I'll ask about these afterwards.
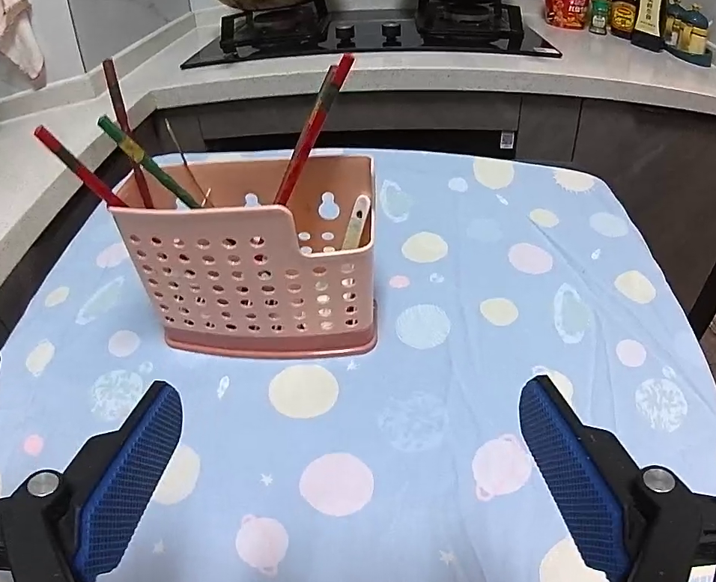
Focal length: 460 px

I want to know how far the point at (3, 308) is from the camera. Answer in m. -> 0.438m
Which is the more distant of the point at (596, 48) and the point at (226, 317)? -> the point at (596, 48)
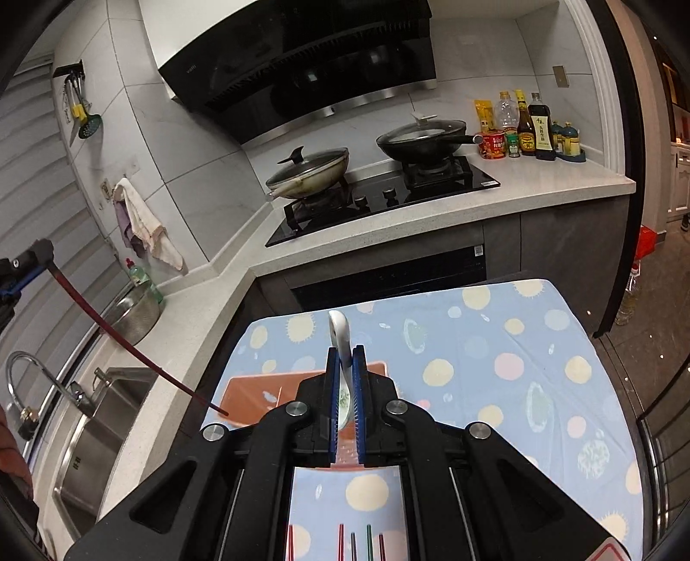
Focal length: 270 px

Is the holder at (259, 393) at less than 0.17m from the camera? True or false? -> false
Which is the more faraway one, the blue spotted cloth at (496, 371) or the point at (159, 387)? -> the point at (159, 387)
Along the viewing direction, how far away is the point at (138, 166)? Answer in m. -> 0.579m
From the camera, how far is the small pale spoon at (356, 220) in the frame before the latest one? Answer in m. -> 0.343m
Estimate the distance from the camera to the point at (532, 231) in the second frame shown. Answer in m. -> 0.613m
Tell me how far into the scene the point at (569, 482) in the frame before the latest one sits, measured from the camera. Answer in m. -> 0.080m
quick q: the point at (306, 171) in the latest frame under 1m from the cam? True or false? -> true
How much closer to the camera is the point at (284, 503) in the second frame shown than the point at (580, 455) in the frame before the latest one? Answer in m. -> 0.035m
